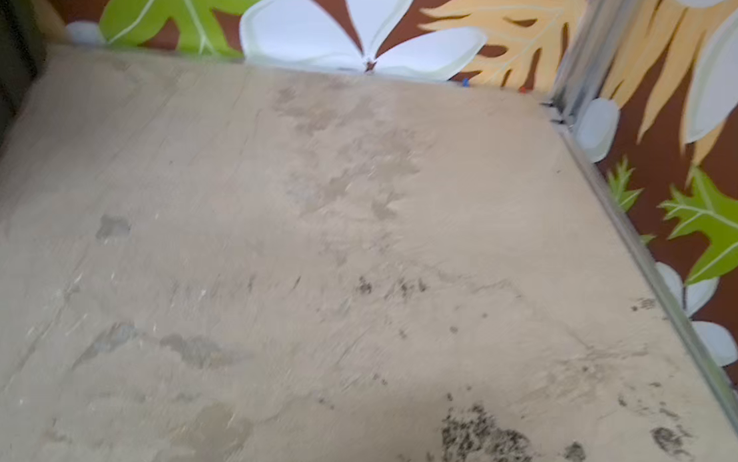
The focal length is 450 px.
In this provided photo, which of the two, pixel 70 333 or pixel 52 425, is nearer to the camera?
pixel 52 425

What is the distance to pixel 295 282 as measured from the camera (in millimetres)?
264

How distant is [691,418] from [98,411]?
0.305 metres

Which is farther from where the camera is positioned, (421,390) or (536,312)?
(536,312)

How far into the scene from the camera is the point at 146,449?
0.640 feet

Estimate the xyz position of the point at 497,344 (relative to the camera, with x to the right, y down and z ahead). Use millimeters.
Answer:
(76, 62, 249)

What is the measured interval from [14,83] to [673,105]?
48.8 cm

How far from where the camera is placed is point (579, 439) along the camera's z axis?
0.213 metres

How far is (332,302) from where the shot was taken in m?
0.257

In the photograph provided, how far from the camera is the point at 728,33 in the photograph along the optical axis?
328mm

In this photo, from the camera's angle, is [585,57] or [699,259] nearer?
[699,259]

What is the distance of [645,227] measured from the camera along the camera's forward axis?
404mm

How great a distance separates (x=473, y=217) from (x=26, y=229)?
0.261 m

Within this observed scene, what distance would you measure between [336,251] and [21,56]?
0.761 feet

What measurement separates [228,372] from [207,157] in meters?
0.156

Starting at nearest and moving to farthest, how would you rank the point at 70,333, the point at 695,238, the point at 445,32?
the point at 70,333 < the point at 695,238 < the point at 445,32

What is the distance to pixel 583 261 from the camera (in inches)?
12.01

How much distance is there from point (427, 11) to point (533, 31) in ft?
0.380

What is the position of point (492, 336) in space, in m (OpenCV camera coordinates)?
(0.074, 0.058, 0.252)

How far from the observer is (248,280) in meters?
0.262

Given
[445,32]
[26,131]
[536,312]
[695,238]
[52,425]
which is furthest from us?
[445,32]

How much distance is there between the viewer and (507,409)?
221 millimetres

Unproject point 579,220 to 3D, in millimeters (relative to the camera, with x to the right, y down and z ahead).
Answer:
(167, -8, 336)
